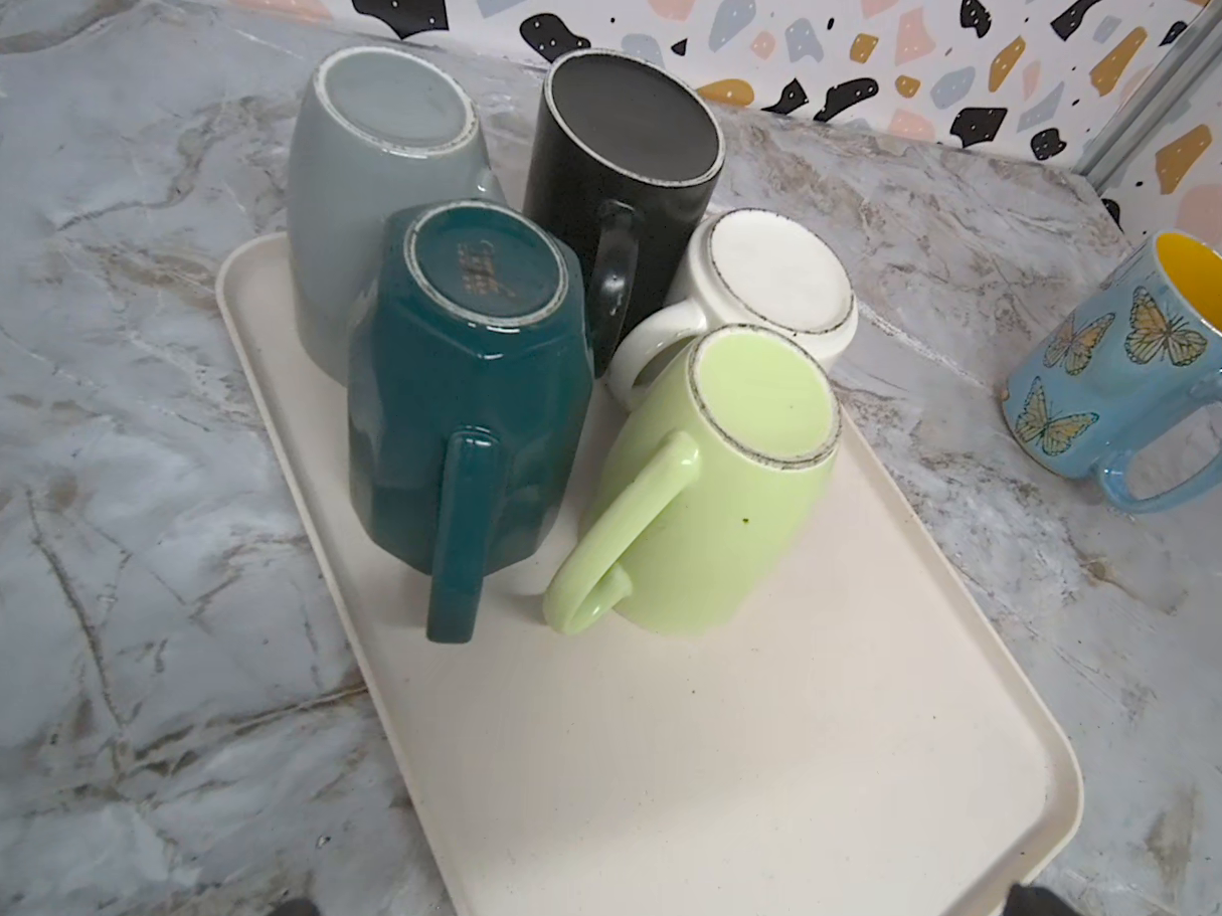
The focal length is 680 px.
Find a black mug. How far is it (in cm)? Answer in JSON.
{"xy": [625, 166], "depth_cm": 25.9}
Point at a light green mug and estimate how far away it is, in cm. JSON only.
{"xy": [718, 464], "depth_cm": 21.2}
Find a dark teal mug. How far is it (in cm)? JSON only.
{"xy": [471, 363], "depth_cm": 18.7}
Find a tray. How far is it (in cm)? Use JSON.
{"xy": [731, 825], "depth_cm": 26.0}
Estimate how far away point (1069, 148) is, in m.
0.664
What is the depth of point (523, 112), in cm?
41.3
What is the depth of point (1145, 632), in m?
0.392
